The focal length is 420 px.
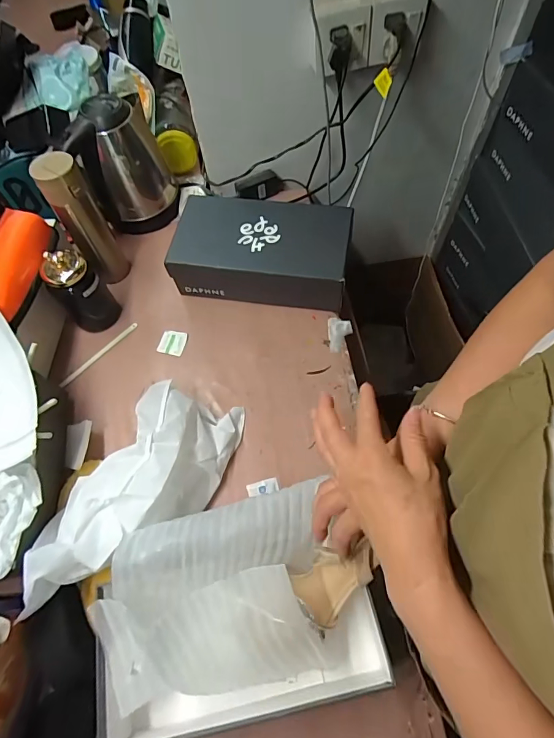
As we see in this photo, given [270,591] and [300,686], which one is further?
[300,686]

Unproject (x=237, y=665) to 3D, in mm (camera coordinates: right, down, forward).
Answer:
(-41, 304, 451)

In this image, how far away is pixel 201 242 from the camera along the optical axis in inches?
26.70

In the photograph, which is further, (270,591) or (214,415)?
(214,415)

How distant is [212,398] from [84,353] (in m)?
0.253

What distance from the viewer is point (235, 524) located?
47.7cm

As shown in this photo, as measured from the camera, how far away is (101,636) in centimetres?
46.8

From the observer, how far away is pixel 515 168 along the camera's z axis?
0.701 metres

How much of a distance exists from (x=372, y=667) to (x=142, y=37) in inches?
45.89

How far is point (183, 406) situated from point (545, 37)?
33.12 inches

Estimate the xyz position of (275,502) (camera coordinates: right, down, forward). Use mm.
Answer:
(-2, 152, 490)

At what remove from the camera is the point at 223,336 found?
719mm

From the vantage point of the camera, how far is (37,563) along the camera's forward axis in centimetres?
47.3

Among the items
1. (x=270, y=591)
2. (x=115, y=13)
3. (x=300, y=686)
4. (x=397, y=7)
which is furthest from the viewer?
(x=115, y=13)

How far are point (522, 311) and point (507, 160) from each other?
48.9cm

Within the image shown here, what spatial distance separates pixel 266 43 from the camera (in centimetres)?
70.1

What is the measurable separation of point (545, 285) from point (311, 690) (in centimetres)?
50.5

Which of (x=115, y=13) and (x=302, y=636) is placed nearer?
(x=302, y=636)

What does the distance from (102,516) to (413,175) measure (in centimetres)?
91.2

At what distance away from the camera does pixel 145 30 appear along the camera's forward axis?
0.837m

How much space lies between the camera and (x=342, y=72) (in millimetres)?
645

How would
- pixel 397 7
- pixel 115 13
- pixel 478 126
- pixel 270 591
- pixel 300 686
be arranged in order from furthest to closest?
pixel 115 13
pixel 478 126
pixel 397 7
pixel 300 686
pixel 270 591

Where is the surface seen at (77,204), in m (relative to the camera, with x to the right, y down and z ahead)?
(-0.305, -0.253, 0.623)
